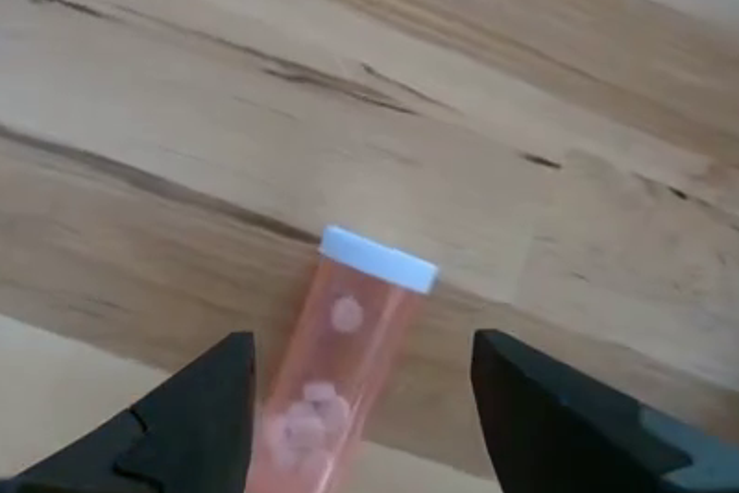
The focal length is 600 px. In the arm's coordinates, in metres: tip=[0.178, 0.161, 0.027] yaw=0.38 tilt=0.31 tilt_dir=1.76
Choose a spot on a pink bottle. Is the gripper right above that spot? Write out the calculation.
Pink bottle: at (335, 379)
Going straight down, the gripper lands at: (350, 317)
Gap right in the image ≈ -0.004 m
Gap up in the image ≈ -0.016 m
Image right, in the arm's axes = (cos(yaw), sin(yaw)) = (cos(0.38), sin(0.38)) = (0.929, 0.371)
Image up, in the arm's axes = (-sin(yaw), cos(yaw)) = (-0.371, 0.929)
Move = gap right * image right + gap up * image up = -0.004 * (0.929, 0.371) + (-0.016) * (-0.371, 0.929) = (0.002, -0.016) m
Target = tip + move = (0.178, 0.161) + (0.002, -0.016) = (0.180, 0.145) m
Length of the move = sqrt(0.002^2 + (-0.016)^2) = 0.016 m
Lined up (within 0.02 m)? 0.016 < 0.02, so yes
